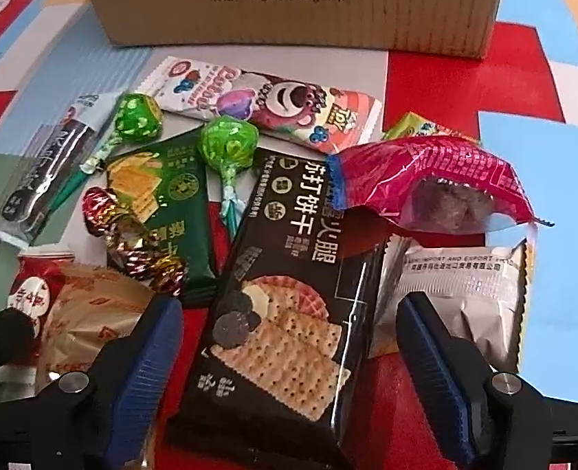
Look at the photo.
Operator: In this picture, how far from the camera is the silver packet at (476, 301)? Reply in plain English.
Robot: The depth is 4.4 inches.
Operator: what depth is the black cracker packet at (283, 330) at
Reply in plain English.
Robot: 5.3 inches from the camera.
Operator: What is the distance between the camera and the green packet at (165, 207)? Reply in plain English.
Robot: Close to 6.7 inches.
Operator: What's the camera's distance to the tan fortune biscuit packets at (84, 330)? Reply in plain English.
Robot: Approximately 4.7 inches.
Operator: For this image, determine the depth of the pink bear packet at (283, 103). Reply in plain English.
Robot: Depth: 7.3 inches.
Operator: What's the range from the camera to the magenta bag at (434, 179)? Reply in plain English.
Robot: 5.0 inches, roughly.
